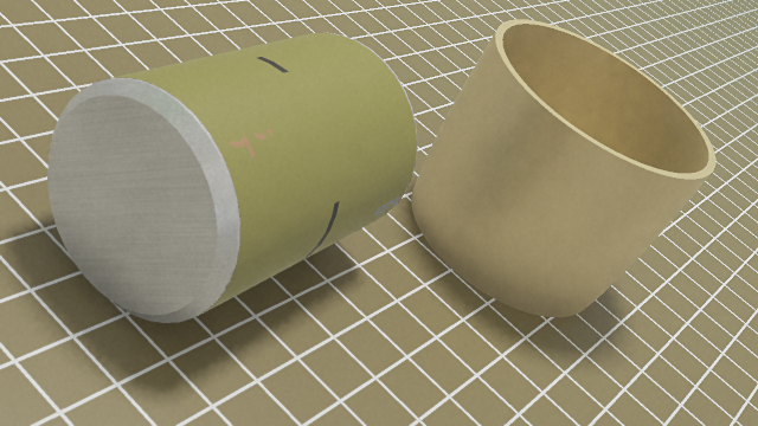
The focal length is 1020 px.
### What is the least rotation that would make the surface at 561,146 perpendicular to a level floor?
0°

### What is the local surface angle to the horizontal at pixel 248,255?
76°

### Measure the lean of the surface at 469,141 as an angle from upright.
1°

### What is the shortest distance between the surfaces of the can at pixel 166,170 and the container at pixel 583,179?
3.7cm

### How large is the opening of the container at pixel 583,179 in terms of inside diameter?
9.7cm

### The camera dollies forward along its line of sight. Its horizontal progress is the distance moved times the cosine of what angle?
31°

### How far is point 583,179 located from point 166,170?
16.4cm

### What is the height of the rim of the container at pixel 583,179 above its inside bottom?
7.8cm

